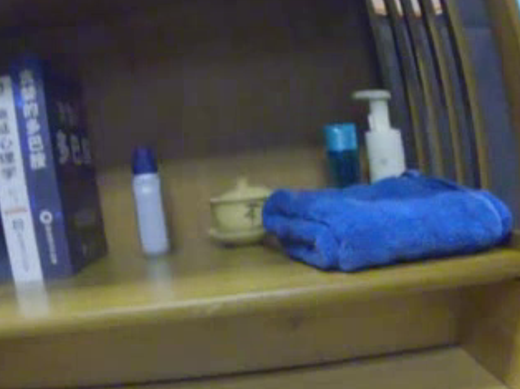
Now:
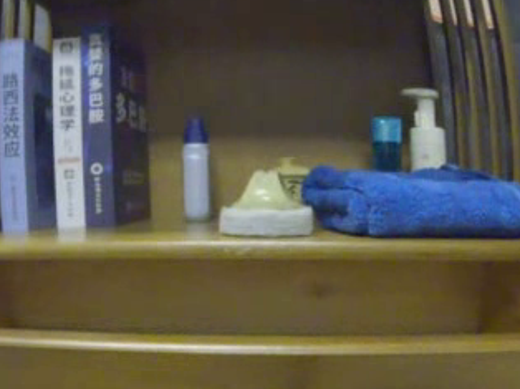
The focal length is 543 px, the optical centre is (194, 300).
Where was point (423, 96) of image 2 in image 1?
[375, 98]
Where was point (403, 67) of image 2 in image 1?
[350, 65]
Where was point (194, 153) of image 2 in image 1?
[145, 185]
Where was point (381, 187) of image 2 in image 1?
[349, 219]
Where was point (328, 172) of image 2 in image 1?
[289, 198]
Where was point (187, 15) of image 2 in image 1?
[118, 34]
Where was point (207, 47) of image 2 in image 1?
[143, 66]
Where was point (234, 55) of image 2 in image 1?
[172, 72]
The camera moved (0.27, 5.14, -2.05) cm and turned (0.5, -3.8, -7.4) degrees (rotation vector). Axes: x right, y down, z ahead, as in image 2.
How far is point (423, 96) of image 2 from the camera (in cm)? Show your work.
Match in image 1: (375, 98)
Lens distortion: too large to triangulate
Depth ≈ 56.1 cm
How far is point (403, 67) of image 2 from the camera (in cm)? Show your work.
Match in image 1: (350, 65)
Lens distortion: too large to triangulate
Depth ≈ 64.1 cm
